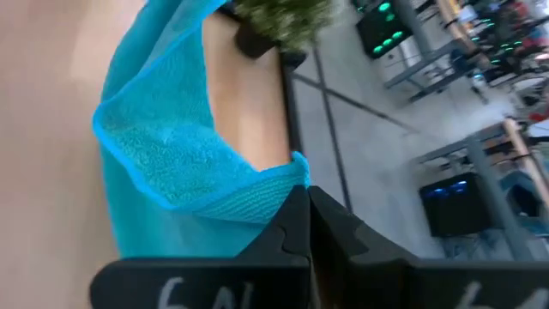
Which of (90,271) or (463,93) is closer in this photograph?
(90,271)

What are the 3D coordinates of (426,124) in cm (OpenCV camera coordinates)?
(197.9, -39.1, 358.3)

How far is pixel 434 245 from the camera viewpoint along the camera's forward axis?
2573 millimetres

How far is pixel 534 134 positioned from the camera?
2.376m

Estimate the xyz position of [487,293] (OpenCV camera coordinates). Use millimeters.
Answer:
(28, 18, 36)

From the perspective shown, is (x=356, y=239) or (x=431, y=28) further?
(x=431, y=28)

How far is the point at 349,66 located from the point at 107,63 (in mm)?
2821

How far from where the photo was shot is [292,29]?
0.422m

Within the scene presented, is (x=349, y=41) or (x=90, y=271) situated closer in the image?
(x=90, y=271)

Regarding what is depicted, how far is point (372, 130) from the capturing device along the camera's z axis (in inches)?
104.81

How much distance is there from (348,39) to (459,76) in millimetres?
1338

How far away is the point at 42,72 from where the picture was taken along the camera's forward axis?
0.307m

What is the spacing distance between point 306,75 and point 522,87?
10.723 feet

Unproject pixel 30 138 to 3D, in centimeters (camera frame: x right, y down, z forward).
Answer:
(-24.5, -1.6, 27.8)

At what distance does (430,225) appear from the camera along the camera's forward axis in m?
2.584

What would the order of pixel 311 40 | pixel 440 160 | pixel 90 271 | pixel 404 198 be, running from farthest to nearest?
pixel 440 160 → pixel 404 198 → pixel 311 40 → pixel 90 271

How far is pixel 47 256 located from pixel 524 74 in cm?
451.5

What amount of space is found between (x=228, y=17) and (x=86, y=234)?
45.4cm

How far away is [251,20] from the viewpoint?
42.3 centimetres

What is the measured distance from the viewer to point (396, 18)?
306.3cm

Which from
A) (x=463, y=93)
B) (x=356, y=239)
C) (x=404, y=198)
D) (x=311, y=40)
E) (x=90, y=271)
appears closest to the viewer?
(x=356, y=239)

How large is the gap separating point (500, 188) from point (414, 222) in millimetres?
763

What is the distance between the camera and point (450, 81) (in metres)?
3.243
